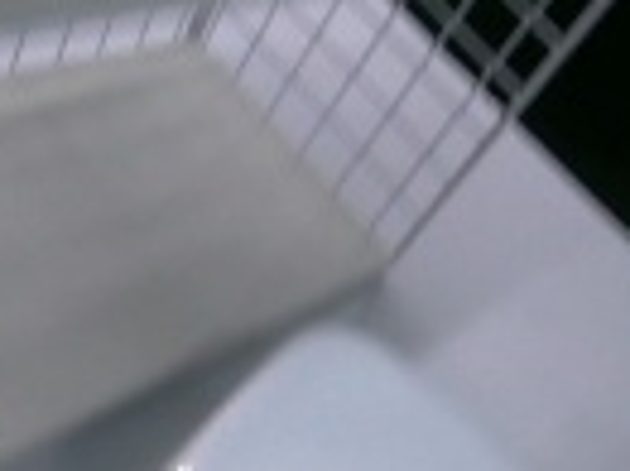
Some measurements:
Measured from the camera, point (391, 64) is 628 mm away.
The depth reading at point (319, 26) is 604 mm.
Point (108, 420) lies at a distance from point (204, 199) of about 119 mm.
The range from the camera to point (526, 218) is 602 mm.
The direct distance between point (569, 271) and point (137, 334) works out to 293 mm.
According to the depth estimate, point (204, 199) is 449 mm from the camera.
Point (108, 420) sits 366 mm from the camera.
